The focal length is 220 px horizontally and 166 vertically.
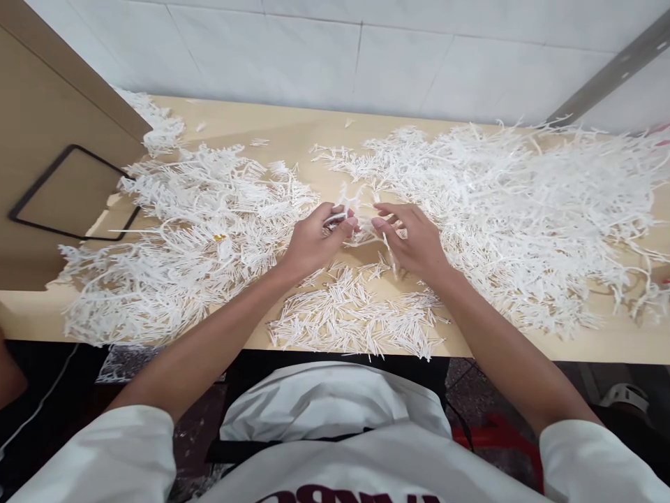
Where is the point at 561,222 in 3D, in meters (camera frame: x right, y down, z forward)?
(0.354, -0.059, 0.327)

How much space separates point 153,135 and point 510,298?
2.294ft

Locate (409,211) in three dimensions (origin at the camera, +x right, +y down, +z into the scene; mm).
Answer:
(92, -66, 268)

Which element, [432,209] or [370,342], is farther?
[432,209]

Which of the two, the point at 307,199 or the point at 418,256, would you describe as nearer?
the point at 418,256

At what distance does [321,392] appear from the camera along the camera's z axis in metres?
0.330

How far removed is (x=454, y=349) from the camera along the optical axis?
29.2 centimetres

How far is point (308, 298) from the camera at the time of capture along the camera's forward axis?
312 millimetres

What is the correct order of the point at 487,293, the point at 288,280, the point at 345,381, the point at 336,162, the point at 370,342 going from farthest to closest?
the point at 336,162, the point at 345,381, the point at 487,293, the point at 370,342, the point at 288,280

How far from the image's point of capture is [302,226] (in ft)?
0.846

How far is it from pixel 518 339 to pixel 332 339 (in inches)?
8.72

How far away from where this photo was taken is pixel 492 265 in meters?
0.333

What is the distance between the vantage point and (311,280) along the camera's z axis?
1.065 ft

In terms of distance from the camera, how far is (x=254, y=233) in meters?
0.343

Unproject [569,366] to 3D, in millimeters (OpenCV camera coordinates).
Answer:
(1099, 710, 981)

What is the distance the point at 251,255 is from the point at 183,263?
90 mm

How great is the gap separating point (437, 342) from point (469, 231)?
0.749ft

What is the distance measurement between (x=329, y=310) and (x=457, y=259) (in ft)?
0.718

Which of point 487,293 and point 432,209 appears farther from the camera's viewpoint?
point 432,209

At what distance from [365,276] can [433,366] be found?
1.305 ft

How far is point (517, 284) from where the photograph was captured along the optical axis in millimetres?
323

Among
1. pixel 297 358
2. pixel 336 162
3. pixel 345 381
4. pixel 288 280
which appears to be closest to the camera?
pixel 288 280

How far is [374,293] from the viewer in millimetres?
317
